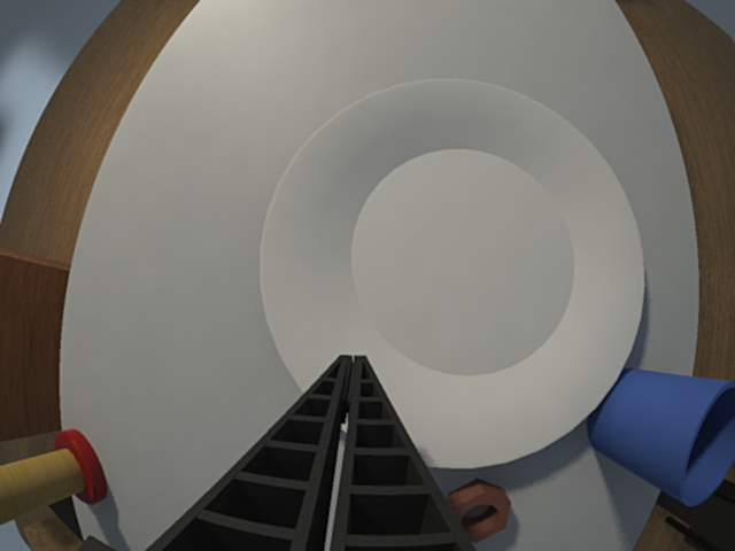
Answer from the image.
Between pixel (561, 350) and pixel (126, 297), the one that comes first in depth is pixel (561, 350).
Between the nut @ (487, 518) and pixel (204, 421), the one that comes first in depth is the nut @ (487, 518).
Between the mug @ (657, 424) and pixel (547, 318), the one that comes first in depth is the mug @ (657, 424).
Between pixel (262, 169) and the plate @ (456, 265), the one that comes first in depth is the plate @ (456, 265).
Between pixel (327, 277) and pixel (29, 349), the one that comes first in depth is pixel (327, 277).
The straight-line distance between the plate @ (456, 265) and the mug @ (657, 424) is 155 mm.
From pixel (204, 421) to the nut @ (487, 518) it is 213 mm.
